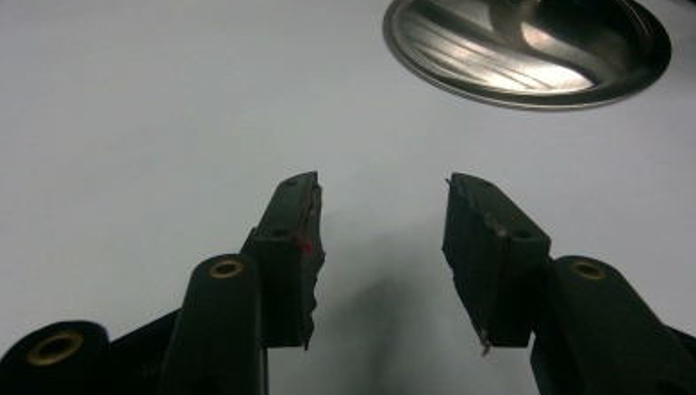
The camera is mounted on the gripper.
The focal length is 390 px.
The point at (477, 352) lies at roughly 111 mm from the camera.
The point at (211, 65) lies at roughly 209 mm from the camera.
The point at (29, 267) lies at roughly 137 mm from the camera.
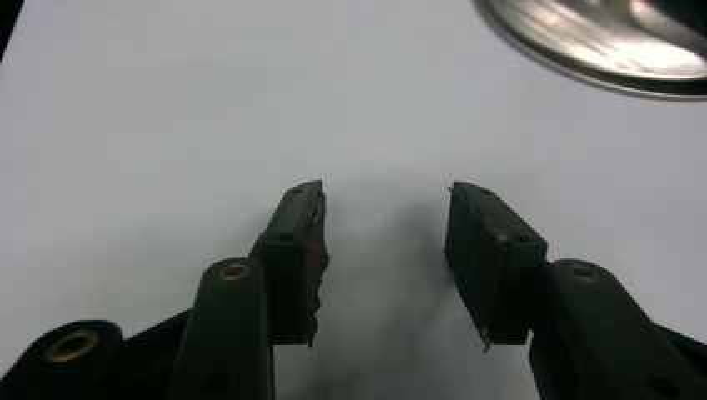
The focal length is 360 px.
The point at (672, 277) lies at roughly 104 mm from the camera.
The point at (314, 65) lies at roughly 151 mm from the camera.
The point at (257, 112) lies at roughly 140 mm from the camera.
